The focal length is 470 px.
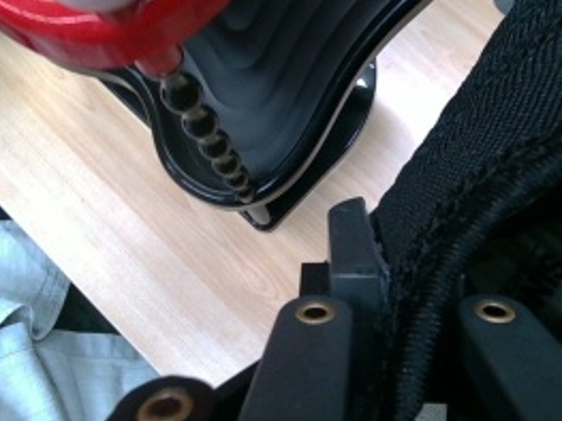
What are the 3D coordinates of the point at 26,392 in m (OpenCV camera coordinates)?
(-0.217, 0.157, 0.431)

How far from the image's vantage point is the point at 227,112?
1.154ft

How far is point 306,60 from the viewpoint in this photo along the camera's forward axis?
1.021ft

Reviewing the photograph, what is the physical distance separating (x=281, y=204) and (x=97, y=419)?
0.268 metres

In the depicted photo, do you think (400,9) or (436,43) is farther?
(436,43)

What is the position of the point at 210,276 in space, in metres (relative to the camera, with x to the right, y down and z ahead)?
(-0.063, 0.061, 0.440)

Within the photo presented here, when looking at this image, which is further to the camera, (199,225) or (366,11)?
(199,225)

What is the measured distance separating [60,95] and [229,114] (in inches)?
9.32

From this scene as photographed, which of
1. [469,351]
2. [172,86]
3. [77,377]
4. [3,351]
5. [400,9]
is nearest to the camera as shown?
[469,351]

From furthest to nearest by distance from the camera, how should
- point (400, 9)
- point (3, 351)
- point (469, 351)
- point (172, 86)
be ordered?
point (3, 351) > point (400, 9) > point (172, 86) > point (469, 351)

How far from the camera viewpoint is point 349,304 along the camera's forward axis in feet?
0.260

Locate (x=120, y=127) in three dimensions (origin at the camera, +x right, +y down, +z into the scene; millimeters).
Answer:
(-157, -83, 480)

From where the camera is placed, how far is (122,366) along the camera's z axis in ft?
1.626

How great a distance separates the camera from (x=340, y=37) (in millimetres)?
294

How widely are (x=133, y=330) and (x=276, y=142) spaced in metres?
0.228

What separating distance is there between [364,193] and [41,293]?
350 mm

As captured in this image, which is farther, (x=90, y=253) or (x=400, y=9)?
(x=90, y=253)

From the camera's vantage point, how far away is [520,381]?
5.3 cm

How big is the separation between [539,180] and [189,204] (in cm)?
41.0

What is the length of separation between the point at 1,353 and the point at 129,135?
0.224 m

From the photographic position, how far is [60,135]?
48.5 centimetres

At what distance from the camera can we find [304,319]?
70 mm

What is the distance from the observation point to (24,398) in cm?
42.9
